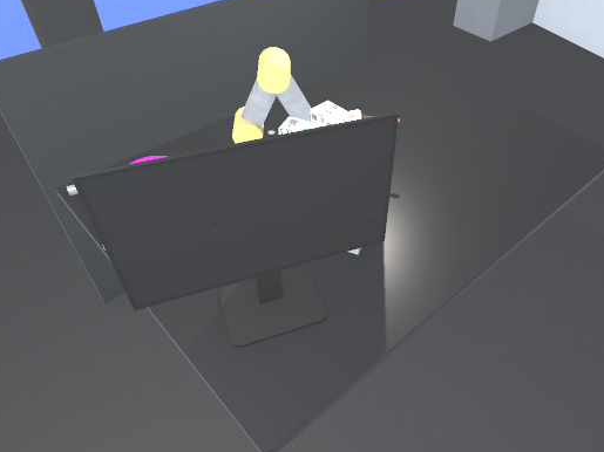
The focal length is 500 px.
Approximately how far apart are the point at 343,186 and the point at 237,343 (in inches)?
16.03

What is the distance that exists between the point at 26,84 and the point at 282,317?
100.6 centimetres

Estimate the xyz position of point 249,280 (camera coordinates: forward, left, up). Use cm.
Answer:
(119.5, 12.3, -12.9)

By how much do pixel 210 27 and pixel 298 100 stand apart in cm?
62.3

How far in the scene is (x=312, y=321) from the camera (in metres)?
1.103

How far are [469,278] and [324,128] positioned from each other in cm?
57.5

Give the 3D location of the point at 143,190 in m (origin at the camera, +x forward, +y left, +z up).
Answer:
(0.831, 0.251, 0.057)

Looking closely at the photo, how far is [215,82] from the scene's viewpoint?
1.858m

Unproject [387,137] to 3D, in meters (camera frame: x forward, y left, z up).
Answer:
(0.912, -0.160, 0.165)

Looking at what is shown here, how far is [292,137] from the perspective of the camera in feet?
2.785

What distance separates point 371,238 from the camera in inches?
43.11

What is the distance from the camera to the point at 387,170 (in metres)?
0.969

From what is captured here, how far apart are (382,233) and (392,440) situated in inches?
35.22

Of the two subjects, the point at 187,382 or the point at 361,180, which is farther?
the point at 187,382

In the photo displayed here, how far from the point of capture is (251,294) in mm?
1165

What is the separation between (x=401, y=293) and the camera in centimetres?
115.7

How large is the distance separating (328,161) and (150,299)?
17.42 inches

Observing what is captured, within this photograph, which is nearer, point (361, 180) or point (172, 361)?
point (361, 180)

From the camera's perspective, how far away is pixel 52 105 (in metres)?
1.557

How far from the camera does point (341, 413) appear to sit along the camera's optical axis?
5.619 feet
